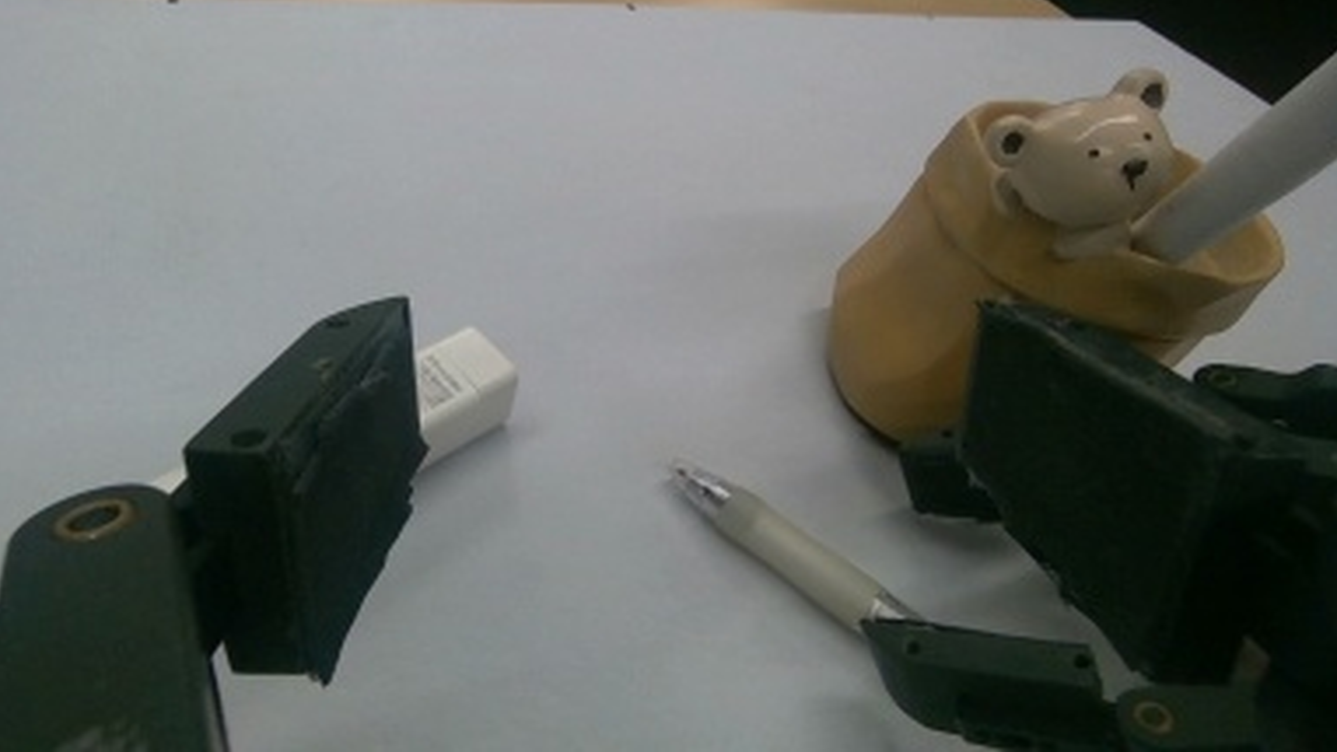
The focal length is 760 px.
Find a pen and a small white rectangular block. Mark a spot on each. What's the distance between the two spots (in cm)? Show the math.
Pen: at (782, 543), depth ≈ 17.4 cm
Small white rectangular block: at (463, 389), depth ≈ 17.1 cm
Difference in the image plane ≈ 8.1 cm
Depth difference = 17.4 - 17.1 = 0.3 cm
Total distance = sqrt(difference in the image plane^2 + depth difference^2) = sqrt(8.1^2 + 0.3^2) = 8.1 cm
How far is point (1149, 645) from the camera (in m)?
0.07
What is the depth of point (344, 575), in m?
0.08
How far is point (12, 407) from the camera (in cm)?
16.6
